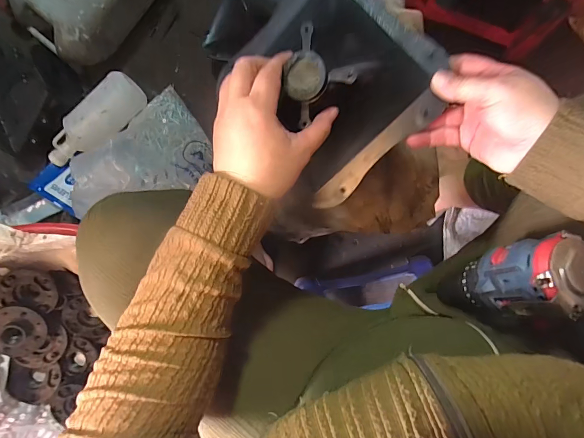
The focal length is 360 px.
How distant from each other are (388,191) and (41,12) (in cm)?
69.8

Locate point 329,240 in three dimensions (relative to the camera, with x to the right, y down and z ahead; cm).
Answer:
(7.9, 4.4, 74.5)

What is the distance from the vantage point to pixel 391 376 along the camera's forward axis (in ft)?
0.723

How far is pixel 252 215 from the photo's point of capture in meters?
0.268

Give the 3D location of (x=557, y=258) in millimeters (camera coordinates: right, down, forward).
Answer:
(198, 30, 265)

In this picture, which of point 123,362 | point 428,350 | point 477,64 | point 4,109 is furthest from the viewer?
point 4,109

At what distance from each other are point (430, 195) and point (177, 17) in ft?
2.083

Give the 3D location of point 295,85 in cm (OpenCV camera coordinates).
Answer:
(0.3, -10.8, 28.8)

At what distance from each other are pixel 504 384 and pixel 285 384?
213 millimetres

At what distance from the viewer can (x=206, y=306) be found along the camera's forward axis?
26.5 centimetres

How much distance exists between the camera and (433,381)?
0.198m

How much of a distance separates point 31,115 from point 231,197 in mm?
683

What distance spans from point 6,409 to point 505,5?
3.771ft

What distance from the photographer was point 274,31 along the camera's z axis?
353 mm

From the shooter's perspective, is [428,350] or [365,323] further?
[365,323]

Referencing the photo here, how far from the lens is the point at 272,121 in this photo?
266 millimetres

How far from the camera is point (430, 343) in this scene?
0.337 meters

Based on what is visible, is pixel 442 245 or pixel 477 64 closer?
pixel 477 64

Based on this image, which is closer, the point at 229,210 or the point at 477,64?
the point at 229,210

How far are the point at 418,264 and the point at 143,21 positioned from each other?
0.763 metres

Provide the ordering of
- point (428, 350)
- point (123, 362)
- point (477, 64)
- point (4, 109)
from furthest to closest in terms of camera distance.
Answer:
point (4, 109) → point (428, 350) → point (477, 64) → point (123, 362)

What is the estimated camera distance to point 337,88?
0.300 m

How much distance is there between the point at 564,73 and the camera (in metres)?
0.718
